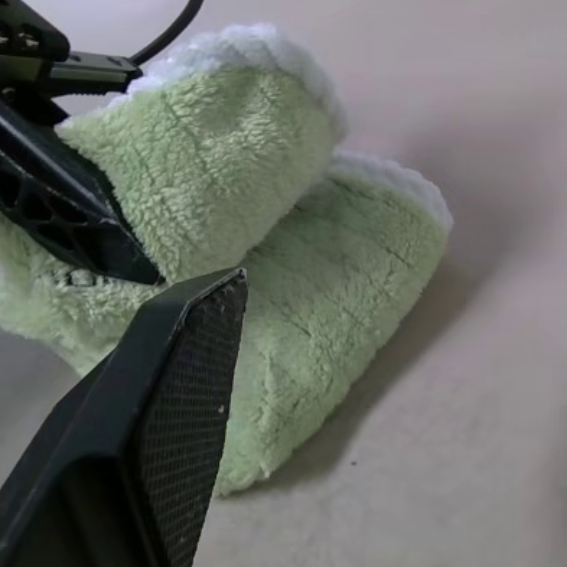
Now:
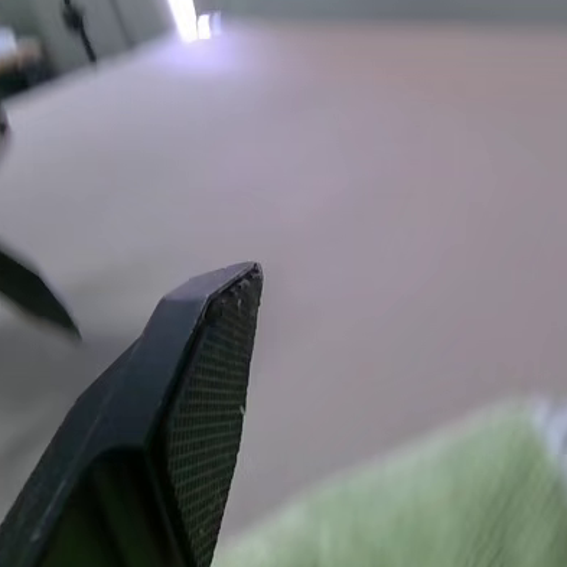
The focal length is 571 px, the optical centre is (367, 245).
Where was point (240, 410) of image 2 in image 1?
on the gripper
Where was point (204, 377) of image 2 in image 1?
on the gripper
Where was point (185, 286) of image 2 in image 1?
on the gripper
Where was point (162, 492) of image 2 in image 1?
on the gripper
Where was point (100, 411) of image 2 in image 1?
on the gripper
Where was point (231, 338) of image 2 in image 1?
on the gripper
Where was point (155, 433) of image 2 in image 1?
on the gripper
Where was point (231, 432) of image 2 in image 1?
on the gripper
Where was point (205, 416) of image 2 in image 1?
on the gripper
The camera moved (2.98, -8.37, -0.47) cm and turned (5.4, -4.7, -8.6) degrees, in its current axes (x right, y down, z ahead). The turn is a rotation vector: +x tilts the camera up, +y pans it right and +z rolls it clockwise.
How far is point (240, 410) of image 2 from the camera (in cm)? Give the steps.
Same point in image 1: it moves with the camera, so can't triangulate
Estimated depth ≈ 8.8 cm
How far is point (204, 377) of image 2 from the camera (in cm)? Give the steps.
Same point in image 1: it moves with the camera, so can't triangulate
Estimated depth ≈ 7.0 cm
